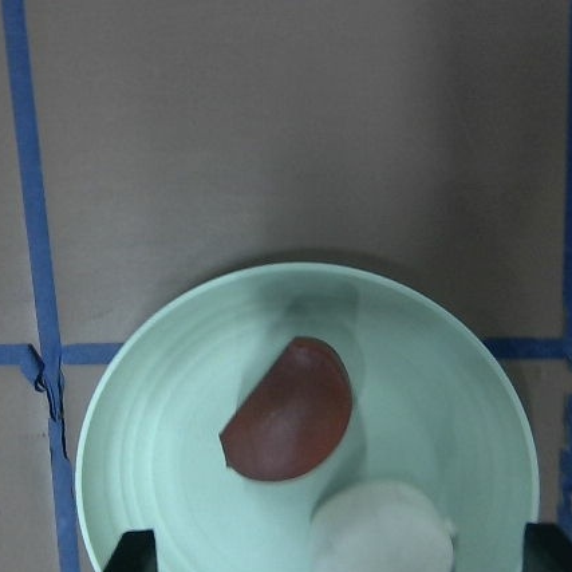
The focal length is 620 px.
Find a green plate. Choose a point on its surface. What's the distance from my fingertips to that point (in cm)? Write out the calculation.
Where the fingertips would meet: at (335, 546), depth ≈ 16.0 cm
Green plate: at (440, 425), depth ≈ 27.9 cm
Ahead = object depth − fingertip depth = 27.9 − 16.0 = 11.9 cm
Right of the fingertips ≈ 5.6 cm
Down from the fingertips ≈ -1.2 cm
Distance = √(ahead² + right² + down²) = √(11.9² + 5.6² + (-1.2)²) = 13.2 cm
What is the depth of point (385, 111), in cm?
26.6
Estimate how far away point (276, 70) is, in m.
0.27
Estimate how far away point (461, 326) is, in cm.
25.3
